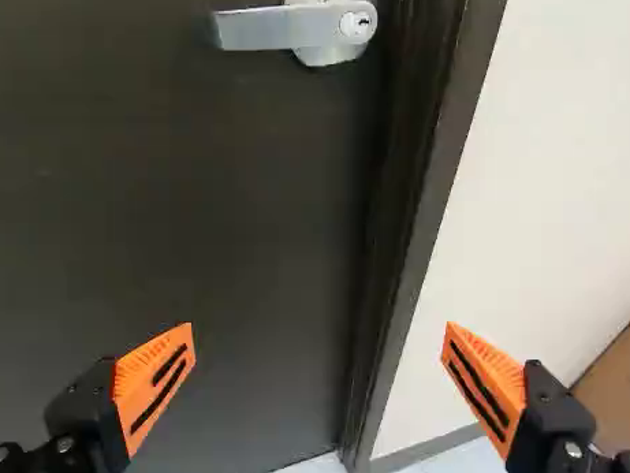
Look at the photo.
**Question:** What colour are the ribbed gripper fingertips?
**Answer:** bright orange

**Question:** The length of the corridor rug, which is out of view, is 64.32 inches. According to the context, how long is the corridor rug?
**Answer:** The corridor rug is 64.32 inches long.

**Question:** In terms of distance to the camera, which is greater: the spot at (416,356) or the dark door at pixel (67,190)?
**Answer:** The spot at (416,356).

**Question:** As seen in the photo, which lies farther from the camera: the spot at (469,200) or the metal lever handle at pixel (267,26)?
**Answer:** The spot at (469,200).

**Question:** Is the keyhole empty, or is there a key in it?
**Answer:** The keyhole is empty.

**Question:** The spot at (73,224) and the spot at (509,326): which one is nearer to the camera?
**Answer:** The spot at (73,224).

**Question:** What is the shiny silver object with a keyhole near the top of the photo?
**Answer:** a lever door handle

